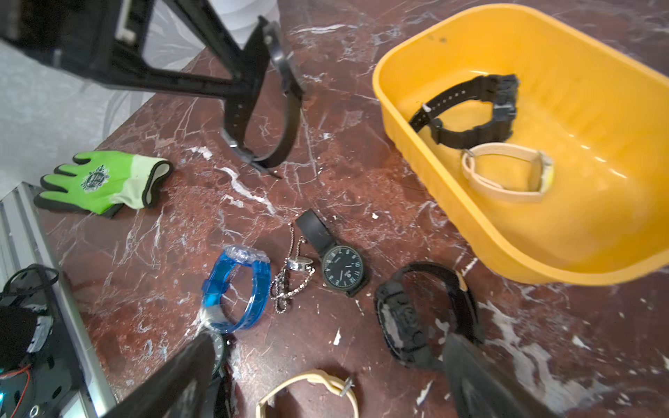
Should the gripper translate right or left in the image frame to increase separation from the chunky black watch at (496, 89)? Answer: Left
Answer right or left: which side of the gripper is the yellow storage box at (593, 100) on in the image? Answer: Right
Gripper should back off from the yellow storage box at (593, 100). Down or up in the image? Answer: Down
